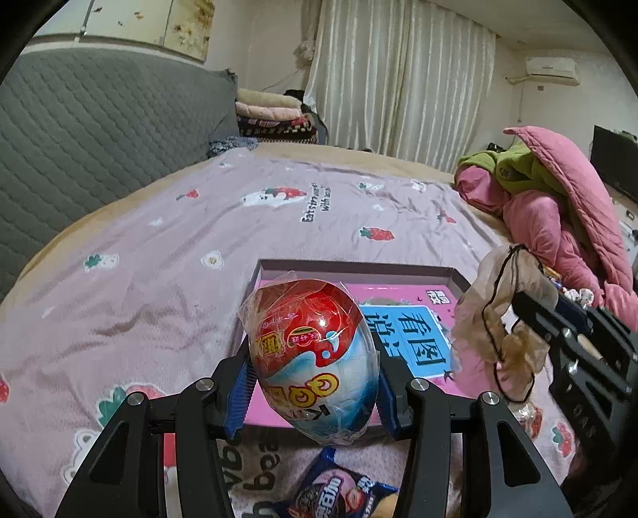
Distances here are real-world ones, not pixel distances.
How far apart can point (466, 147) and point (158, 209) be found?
3.233 m

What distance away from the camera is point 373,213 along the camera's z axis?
572 mm

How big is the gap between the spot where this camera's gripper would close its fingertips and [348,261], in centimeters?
22.1

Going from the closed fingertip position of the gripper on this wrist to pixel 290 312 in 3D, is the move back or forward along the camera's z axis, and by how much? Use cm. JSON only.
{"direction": "back", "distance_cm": 4.3}

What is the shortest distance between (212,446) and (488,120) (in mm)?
3581

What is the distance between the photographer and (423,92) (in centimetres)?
199.1

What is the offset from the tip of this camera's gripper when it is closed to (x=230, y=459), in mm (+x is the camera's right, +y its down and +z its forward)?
(-65, 108, 11)

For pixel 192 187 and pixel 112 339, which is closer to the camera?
pixel 112 339

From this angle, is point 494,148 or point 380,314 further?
point 494,148

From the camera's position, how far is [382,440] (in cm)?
16.5

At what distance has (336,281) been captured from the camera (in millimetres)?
341

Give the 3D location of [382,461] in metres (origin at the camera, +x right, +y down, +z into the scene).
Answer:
(0.054, 0.151, 0.150)

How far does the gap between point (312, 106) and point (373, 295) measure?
2556mm

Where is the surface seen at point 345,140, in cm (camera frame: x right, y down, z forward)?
(33.8, -150.5, 247.7)

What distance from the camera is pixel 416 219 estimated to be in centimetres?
58.2

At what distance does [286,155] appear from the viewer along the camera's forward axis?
43.82 inches

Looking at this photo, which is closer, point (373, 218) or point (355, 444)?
point (355, 444)

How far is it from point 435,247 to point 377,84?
2.526 m

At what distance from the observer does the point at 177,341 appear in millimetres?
236

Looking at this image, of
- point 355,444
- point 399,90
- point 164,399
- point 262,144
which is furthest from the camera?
point 399,90

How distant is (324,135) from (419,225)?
86.01 inches

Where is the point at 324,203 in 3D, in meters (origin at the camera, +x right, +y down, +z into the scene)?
(0.023, -0.169, 0.580)

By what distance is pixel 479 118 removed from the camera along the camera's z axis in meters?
2.079

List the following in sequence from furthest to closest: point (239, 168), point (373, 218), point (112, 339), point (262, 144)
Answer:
1. point (262, 144)
2. point (239, 168)
3. point (373, 218)
4. point (112, 339)

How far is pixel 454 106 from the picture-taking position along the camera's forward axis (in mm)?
2044

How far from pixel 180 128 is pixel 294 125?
102.5 centimetres

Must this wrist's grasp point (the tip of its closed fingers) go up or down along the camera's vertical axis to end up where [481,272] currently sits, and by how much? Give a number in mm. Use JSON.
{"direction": "up", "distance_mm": 35}
